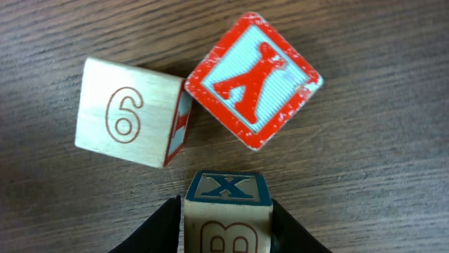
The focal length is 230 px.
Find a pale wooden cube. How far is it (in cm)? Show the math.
Position in the image: (136, 101)
Endpoints: (122, 158), (141, 68)
Apparent size = √((141 − 122)² + (158 − 68)²) = 92 px
Actual size ≈ 2.9 cm
Distance = focal length × actual size ÷ apparent size = 230 × 2.9 ÷ 92 = 7.2 cm
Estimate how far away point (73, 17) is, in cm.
9.6
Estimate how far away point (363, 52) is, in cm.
9.2
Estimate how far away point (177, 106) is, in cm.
7.1
